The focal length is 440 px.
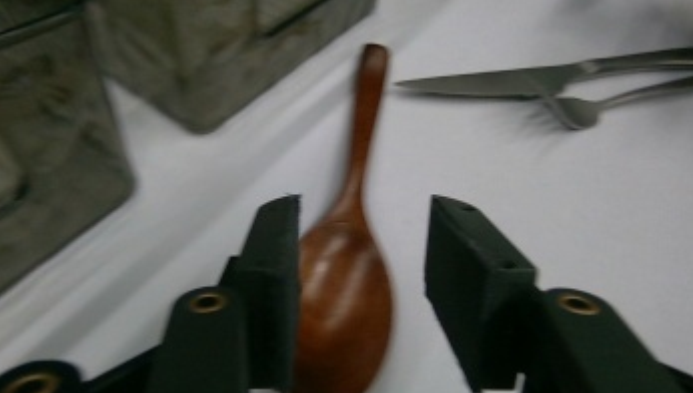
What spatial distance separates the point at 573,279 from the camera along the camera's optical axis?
17.6 cm

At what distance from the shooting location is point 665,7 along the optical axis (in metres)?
0.327

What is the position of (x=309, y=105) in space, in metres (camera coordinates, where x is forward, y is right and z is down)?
(0.211, -0.018, -0.044)

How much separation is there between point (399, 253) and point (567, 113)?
0.432 ft

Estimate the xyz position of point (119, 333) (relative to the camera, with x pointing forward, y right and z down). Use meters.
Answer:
(0.136, -0.074, 0.044)

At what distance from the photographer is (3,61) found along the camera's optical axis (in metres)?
0.097

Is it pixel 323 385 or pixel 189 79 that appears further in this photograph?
pixel 189 79

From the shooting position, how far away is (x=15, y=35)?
0.318 feet

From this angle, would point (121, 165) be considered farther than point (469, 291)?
Yes

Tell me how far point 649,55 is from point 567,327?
0.927 feet

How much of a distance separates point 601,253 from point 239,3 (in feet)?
0.577

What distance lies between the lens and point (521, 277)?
0.073m

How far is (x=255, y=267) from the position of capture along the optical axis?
0.236 feet

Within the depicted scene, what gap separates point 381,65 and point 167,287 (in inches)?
5.81

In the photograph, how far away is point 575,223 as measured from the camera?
0.635 ft

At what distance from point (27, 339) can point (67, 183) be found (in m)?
0.051

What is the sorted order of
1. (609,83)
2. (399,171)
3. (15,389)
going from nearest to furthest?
1. (15,389)
2. (399,171)
3. (609,83)

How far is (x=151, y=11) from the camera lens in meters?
0.146

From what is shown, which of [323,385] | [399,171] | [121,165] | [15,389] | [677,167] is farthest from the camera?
[677,167]

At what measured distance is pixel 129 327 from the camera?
137 mm

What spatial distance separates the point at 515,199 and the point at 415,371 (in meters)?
0.093

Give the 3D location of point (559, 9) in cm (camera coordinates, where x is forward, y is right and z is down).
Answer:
(30.3, 14.5, -12.7)
